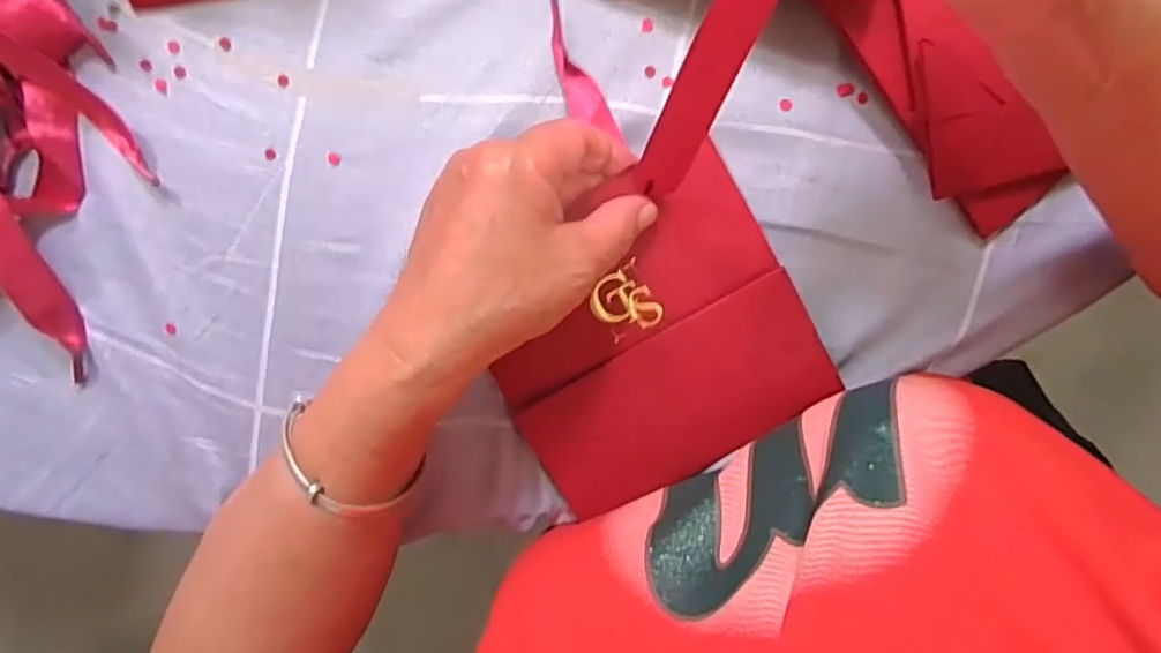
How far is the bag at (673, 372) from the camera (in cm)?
31.3
